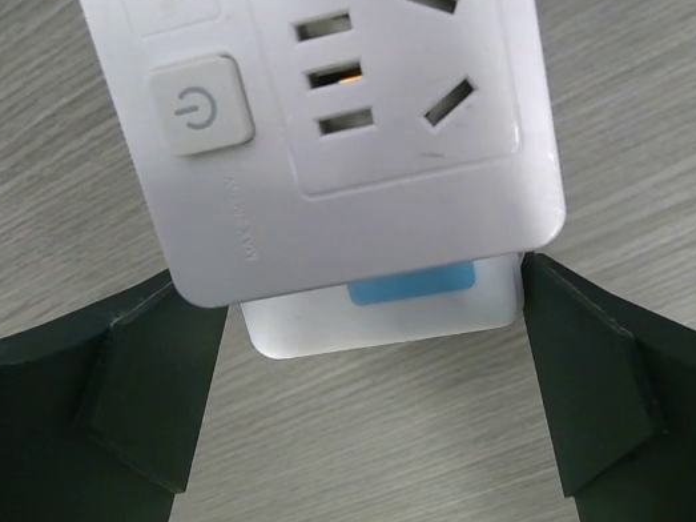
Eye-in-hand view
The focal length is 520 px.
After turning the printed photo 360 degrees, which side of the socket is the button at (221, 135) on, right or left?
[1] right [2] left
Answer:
[2]
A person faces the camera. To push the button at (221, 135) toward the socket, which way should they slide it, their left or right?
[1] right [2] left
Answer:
[2]
